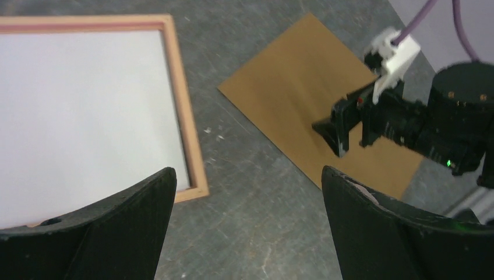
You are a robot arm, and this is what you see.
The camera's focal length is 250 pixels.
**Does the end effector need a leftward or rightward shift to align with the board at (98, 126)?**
left

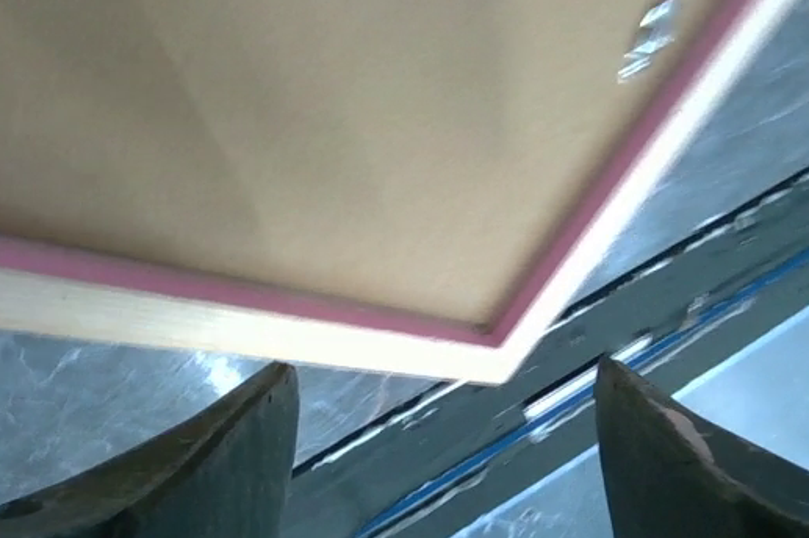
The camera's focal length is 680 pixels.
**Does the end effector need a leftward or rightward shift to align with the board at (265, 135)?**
left

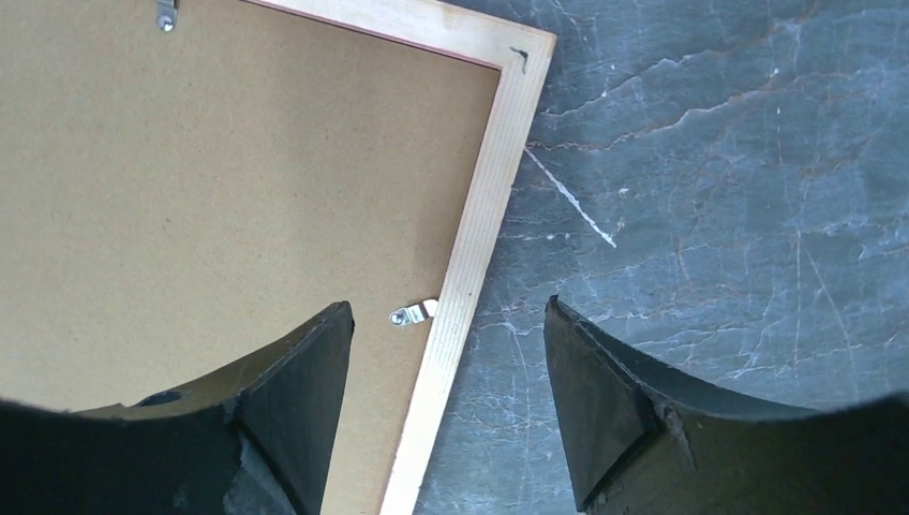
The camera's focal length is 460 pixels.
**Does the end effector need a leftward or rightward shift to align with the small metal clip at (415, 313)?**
left

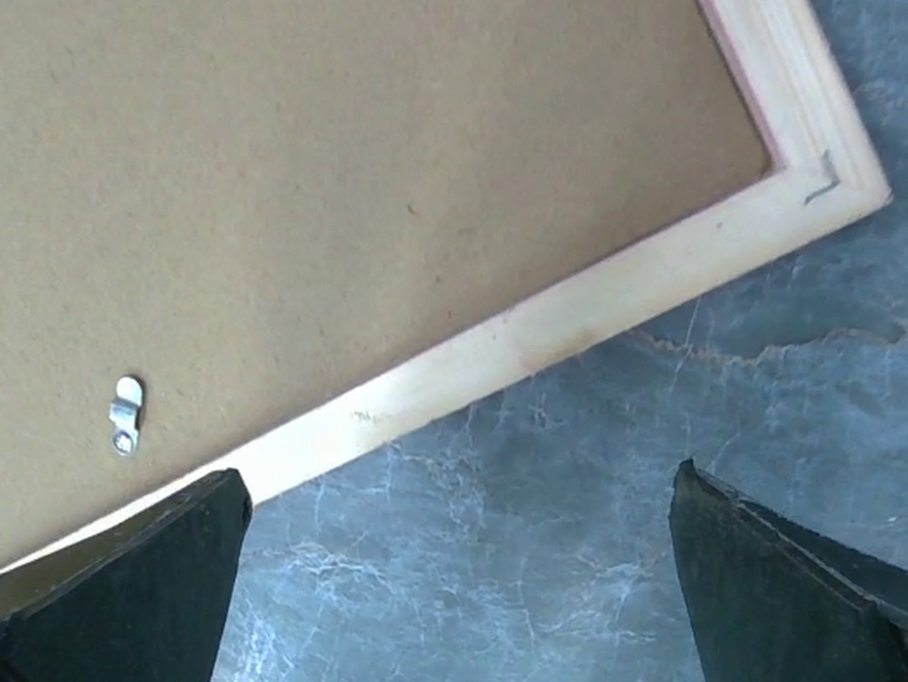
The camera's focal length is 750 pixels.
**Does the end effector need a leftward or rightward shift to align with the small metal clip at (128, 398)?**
left

